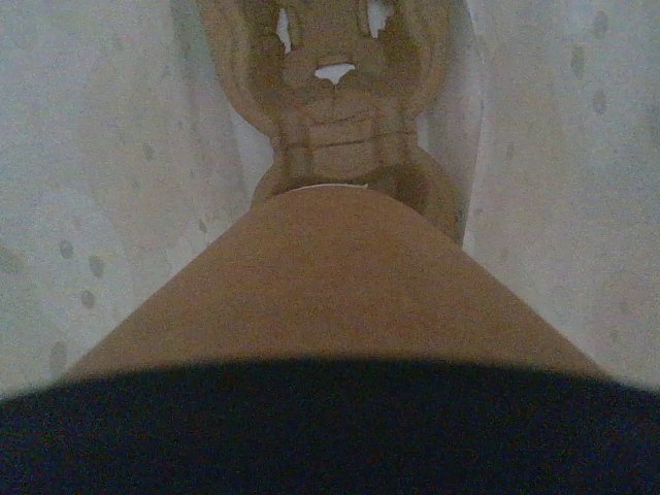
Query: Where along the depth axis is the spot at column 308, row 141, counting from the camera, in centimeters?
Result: 20.7 cm
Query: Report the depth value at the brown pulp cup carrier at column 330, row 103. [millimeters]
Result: 206 mm
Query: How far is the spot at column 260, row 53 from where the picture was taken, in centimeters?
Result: 20.6 cm
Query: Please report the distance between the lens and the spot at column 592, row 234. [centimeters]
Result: 25.8 cm
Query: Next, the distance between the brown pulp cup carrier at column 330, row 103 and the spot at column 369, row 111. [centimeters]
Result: 2.0 cm
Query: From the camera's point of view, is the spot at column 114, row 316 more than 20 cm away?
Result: yes
